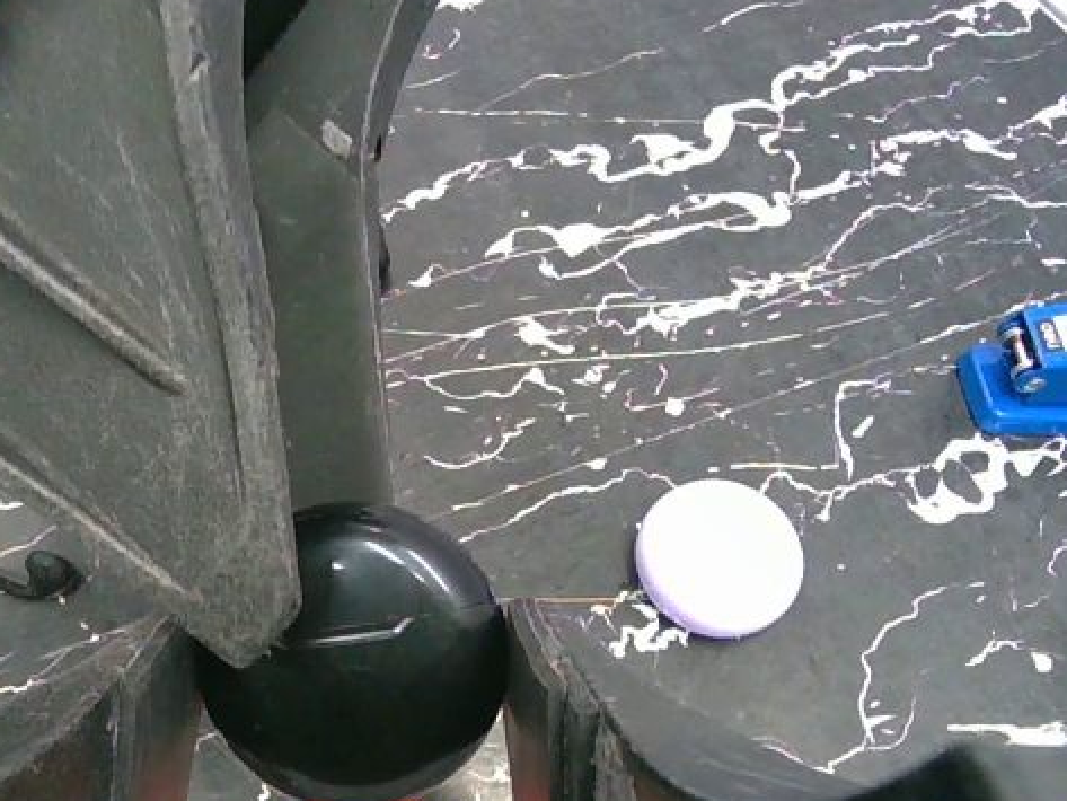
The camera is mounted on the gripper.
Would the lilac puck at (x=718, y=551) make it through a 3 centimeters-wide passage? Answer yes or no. no
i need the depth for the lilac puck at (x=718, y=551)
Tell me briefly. Somewhere near 26.3 centimeters.
